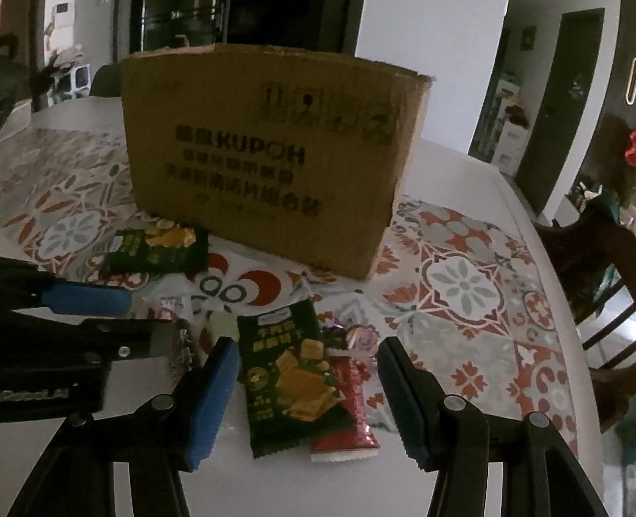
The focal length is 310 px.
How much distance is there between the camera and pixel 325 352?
15.6 centimetres

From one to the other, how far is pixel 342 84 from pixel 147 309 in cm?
18.7

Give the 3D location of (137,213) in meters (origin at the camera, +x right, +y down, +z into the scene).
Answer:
(-0.179, -0.045, 0.266)

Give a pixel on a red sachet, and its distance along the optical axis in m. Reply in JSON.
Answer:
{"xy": [358, 420], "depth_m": 0.135}

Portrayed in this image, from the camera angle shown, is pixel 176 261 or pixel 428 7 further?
pixel 428 7

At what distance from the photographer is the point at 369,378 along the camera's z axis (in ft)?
0.566

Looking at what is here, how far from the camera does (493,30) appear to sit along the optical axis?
0.860 m

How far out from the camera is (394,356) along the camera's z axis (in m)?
0.102

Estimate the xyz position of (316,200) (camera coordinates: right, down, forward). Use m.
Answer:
(-0.001, -0.038, 0.199)

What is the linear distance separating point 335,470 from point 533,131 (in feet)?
11.758

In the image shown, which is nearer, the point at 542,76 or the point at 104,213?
the point at 104,213

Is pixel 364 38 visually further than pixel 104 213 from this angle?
Yes

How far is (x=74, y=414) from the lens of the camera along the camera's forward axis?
5.9 cm

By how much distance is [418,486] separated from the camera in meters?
0.122

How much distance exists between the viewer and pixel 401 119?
0.496ft

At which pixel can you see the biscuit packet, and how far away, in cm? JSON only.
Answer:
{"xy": [289, 365], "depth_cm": 15.1}

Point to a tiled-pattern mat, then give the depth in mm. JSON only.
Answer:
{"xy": [454, 285], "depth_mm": 248}

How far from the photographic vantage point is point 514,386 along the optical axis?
17.4 centimetres

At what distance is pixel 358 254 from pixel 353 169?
0.064 m

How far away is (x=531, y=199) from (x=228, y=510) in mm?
3209

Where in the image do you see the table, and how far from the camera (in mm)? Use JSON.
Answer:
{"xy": [478, 176], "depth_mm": 481}
